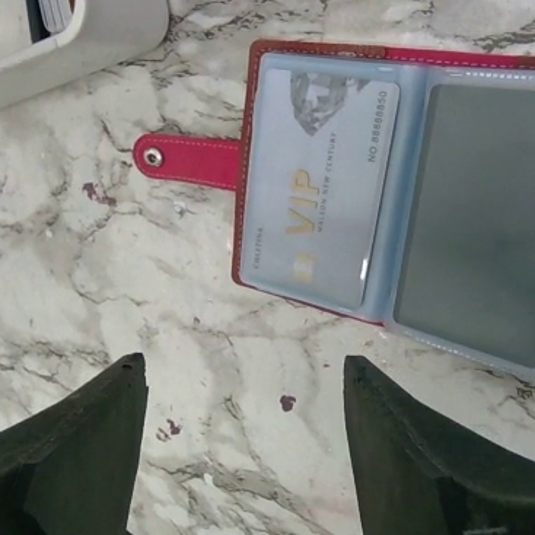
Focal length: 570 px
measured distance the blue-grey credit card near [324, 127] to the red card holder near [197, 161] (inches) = 2.7
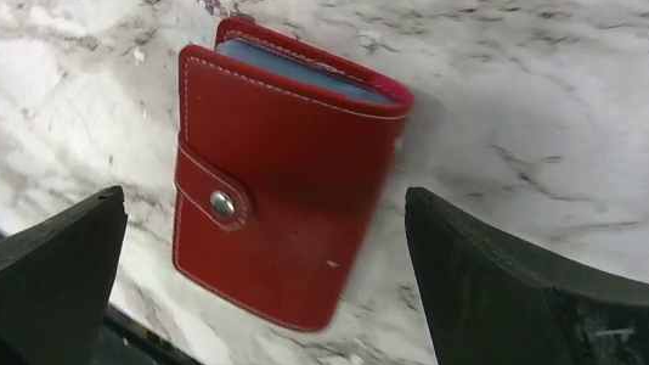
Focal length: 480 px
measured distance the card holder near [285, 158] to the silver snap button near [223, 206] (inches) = 1.4
